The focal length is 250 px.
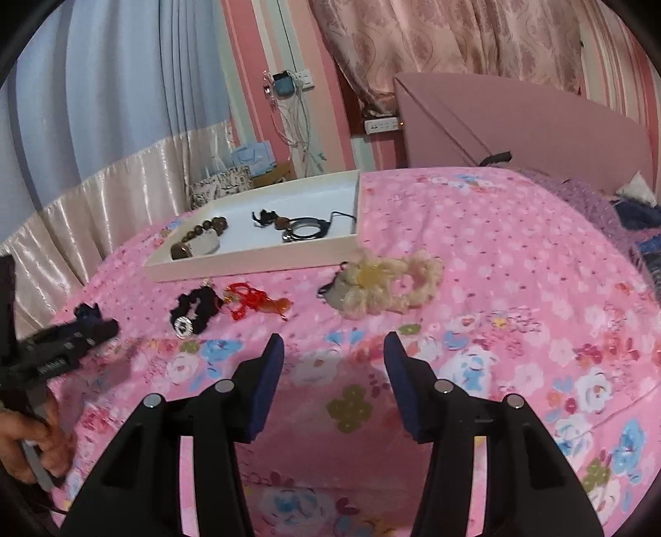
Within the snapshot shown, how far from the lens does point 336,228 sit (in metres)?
0.335

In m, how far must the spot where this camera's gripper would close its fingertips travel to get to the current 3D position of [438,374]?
0.075

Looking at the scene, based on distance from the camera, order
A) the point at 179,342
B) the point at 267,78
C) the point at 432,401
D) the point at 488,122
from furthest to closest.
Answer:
the point at 267,78 → the point at 488,122 → the point at 179,342 → the point at 432,401

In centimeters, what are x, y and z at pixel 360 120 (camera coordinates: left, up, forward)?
(-12.6, 66.6, 97.9)

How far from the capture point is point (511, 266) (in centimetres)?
20.2

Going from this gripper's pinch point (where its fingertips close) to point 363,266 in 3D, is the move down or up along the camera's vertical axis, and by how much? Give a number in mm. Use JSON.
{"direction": "up", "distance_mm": 41}

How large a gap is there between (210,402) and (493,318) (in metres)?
0.189

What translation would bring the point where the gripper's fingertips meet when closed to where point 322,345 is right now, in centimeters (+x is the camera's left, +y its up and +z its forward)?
(0.8, -2.0, 5.7)

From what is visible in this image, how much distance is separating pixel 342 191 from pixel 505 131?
36.13 inches

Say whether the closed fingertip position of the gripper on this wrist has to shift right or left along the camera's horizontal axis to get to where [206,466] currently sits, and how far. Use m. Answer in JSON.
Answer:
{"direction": "left", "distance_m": 0.031}

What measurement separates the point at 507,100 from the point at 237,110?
1.252 meters

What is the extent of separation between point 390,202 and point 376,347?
0.821 ft

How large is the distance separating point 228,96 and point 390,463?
1.371 m

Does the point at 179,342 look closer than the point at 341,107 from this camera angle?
Yes

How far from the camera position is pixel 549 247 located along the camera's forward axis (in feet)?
0.677

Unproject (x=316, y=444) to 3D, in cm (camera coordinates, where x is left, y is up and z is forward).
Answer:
(0.9, -9.9, 12.2)

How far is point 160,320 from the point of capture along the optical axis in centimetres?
25.3

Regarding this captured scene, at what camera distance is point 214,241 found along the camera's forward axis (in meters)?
0.357

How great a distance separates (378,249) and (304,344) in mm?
135

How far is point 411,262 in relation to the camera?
205 mm

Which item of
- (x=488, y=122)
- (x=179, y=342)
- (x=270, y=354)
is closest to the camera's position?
(x=270, y=354)

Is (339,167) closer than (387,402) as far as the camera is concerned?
No

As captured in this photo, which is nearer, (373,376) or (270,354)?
(270,354)

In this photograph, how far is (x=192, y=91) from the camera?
72.3cm

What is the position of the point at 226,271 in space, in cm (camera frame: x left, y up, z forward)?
(13.0, 0.0, 29.6)

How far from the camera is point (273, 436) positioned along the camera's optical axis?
0.423 ft

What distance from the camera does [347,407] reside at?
5.49 inches
